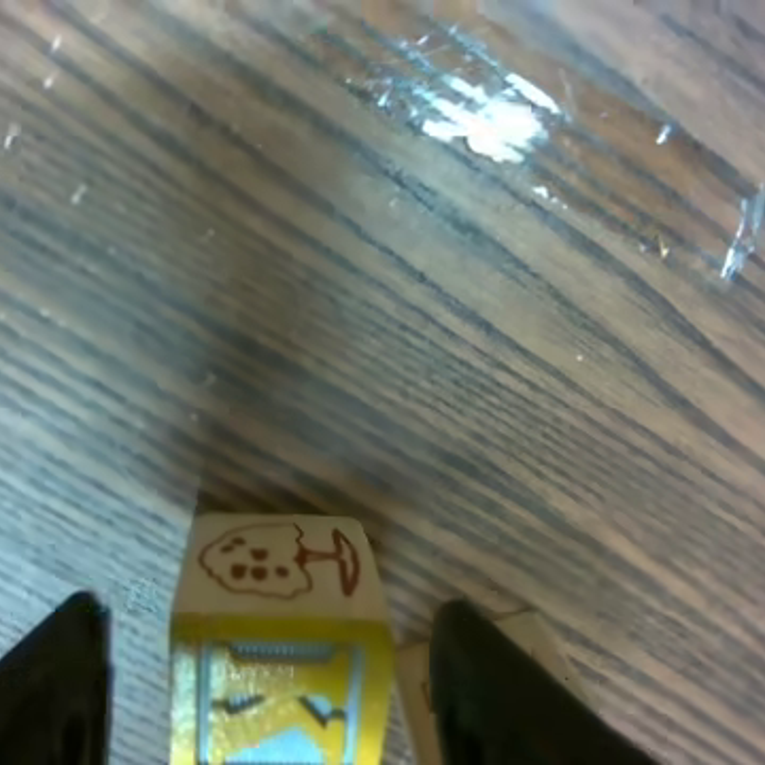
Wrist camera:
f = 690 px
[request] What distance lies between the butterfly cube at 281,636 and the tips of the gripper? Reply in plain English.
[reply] Estimated at 0.002 m.
